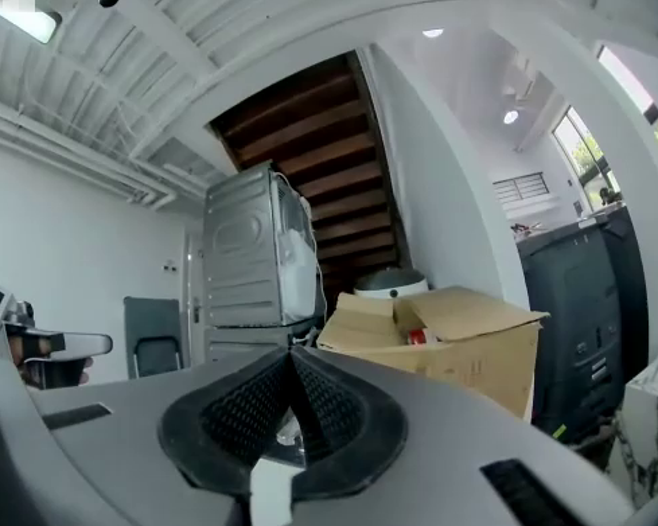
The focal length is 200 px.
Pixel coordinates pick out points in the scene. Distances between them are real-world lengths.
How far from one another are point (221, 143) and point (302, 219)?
1.075 m

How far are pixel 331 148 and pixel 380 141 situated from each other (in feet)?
1.352

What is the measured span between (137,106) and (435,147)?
1956 millimetres

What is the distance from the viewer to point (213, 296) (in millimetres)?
927

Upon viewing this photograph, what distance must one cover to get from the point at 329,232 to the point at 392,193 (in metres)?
0.803

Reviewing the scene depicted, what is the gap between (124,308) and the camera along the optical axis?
1.293m

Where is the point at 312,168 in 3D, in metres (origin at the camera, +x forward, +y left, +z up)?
(1.679, 0.129, 0.832)

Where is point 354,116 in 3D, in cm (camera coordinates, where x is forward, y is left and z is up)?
(135.0, -22.9, 112.1)

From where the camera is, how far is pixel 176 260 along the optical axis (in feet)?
6.799

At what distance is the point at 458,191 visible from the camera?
753 mm

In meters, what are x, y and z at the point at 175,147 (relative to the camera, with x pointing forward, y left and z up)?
(1.466, 1.490, 1.135)

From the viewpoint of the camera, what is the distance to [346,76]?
1.133m

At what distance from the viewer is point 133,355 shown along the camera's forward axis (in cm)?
127.6

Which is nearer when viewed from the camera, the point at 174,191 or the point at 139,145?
the point at 139,145

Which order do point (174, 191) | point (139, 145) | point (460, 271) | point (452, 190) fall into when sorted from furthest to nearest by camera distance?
point (174, 191)
point (139, 145)
point (460, 271)
point (452, 190)

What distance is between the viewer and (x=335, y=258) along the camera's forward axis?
258.5cm

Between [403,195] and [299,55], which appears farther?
[403,195]

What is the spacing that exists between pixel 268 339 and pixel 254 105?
1737 millimetres

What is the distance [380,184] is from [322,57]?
1.205 metres

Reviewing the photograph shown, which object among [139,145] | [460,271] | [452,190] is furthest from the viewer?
[139,145]

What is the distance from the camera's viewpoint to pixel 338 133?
150.7 cm

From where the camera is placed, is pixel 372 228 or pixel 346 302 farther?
pixel 372 228

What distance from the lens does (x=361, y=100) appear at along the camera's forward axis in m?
1.294
